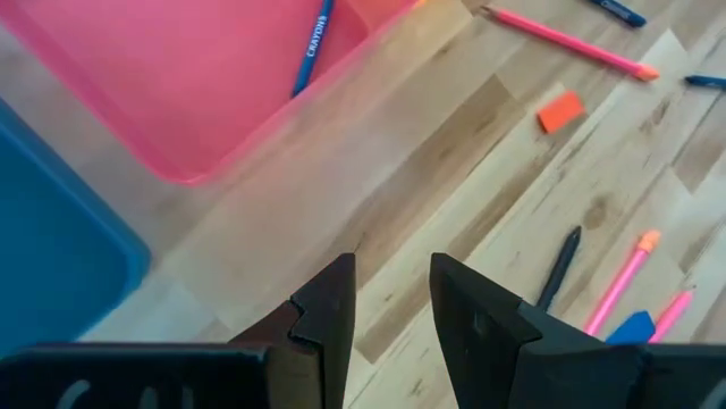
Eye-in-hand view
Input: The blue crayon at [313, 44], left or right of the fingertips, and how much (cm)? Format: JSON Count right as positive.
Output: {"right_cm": -4.6}
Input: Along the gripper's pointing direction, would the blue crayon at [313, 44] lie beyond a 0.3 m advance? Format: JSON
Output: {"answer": false}
